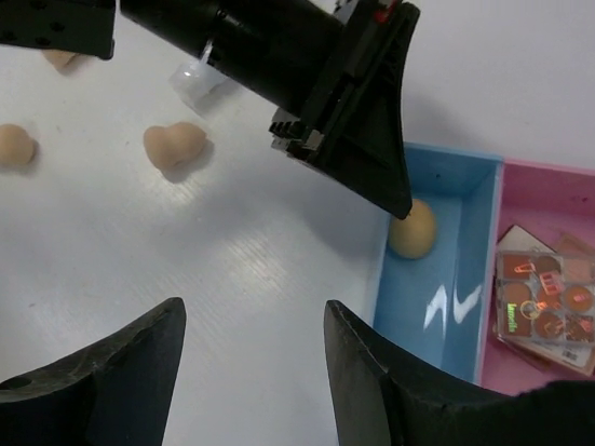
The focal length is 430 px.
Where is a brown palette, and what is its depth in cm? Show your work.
Position in the image: (548, 292)
Edge pixels: (549, 341), (551, 254)
Size in pixels = √((551 − 549)² + (341 − 254)²) = 87 px
True size ≈ 6.3 cm
Distance from the camera = focal length × true size ÷ size in pixels = 430 × 6.3 ÷ 87 = 31.1 cm
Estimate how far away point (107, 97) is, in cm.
42.8
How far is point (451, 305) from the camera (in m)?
0.35
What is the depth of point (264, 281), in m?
0.38
